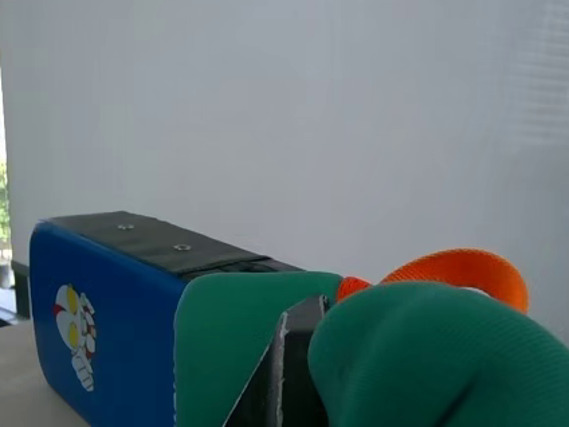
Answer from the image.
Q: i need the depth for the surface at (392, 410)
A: It's roughly 2.2 in from the lens.
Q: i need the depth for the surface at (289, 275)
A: It's roughly 4.5 in from the lens.
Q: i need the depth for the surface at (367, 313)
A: It's roughly 2.6 in from the lens.
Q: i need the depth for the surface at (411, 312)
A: It's roughly 2.4 in from the lens.
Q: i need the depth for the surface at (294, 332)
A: It's roughly 2.9 in from the lens.
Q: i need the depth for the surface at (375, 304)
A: It's roughly 2.6 in from the lens.
